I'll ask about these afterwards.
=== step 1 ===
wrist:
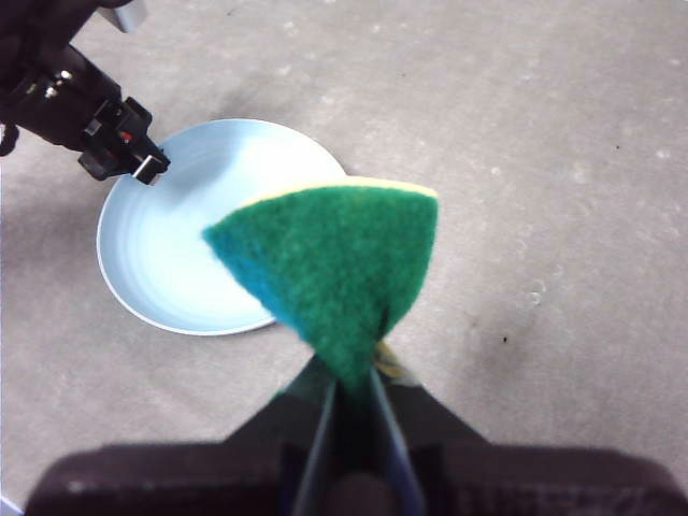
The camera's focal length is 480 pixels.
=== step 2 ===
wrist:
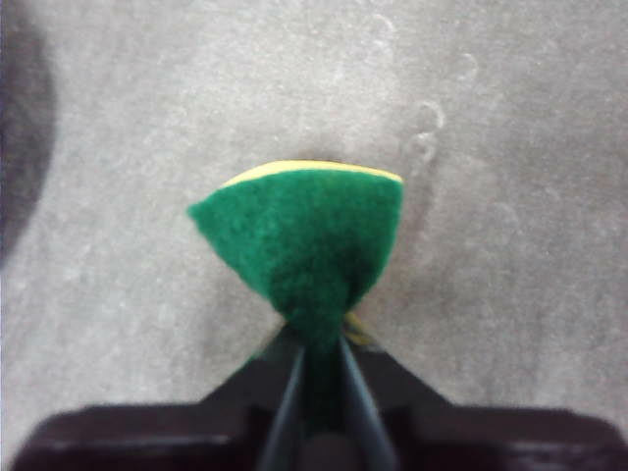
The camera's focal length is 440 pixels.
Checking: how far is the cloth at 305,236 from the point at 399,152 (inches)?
~2.5 inches
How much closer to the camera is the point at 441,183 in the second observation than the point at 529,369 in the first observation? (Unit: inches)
7.5 inches
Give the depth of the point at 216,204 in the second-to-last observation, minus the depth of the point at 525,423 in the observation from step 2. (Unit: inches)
14.7 inches
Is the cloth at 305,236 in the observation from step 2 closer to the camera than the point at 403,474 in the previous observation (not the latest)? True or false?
False
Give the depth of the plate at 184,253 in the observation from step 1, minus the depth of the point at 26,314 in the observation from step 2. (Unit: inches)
9.4 inches
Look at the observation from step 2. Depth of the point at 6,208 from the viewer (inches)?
~6.7 inches
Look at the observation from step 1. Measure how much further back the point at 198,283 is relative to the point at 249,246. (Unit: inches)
~10.8 inches
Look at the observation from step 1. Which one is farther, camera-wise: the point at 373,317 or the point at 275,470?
The point at 373,317
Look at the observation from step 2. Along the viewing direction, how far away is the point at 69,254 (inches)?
~6.5 inches
